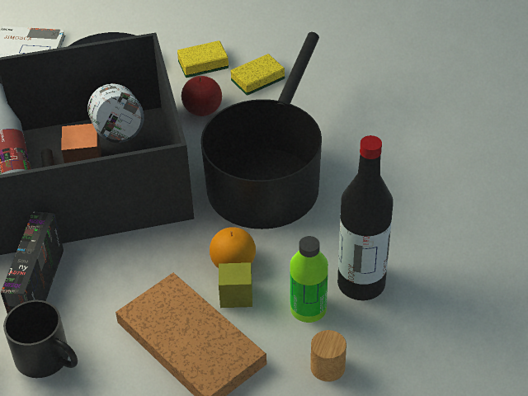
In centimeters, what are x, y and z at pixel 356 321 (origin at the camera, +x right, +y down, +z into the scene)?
(14.2, 18.9, 162.2)

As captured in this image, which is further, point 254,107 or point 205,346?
point 254,107

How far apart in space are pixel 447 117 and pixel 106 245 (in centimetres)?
66.9

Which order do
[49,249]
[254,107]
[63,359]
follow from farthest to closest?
[254,107] → [49,249] → [63,359]

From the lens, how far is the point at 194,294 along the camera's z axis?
1630 millimetres

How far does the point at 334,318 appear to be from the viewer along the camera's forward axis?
1.626m

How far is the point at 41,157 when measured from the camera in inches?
73.51

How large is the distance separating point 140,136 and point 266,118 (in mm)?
245

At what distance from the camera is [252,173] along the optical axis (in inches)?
72.65

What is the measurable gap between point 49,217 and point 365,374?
0.549m

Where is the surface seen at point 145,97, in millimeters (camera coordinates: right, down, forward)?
(-218, -185, 1949)

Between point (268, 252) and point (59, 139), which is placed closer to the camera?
point (268, 252)

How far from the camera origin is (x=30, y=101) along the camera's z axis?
1.894m

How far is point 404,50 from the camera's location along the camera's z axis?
208.1 cm

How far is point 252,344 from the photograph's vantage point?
5.122 feet

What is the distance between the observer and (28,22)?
2.173 meters

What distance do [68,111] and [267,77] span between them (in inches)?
14.88
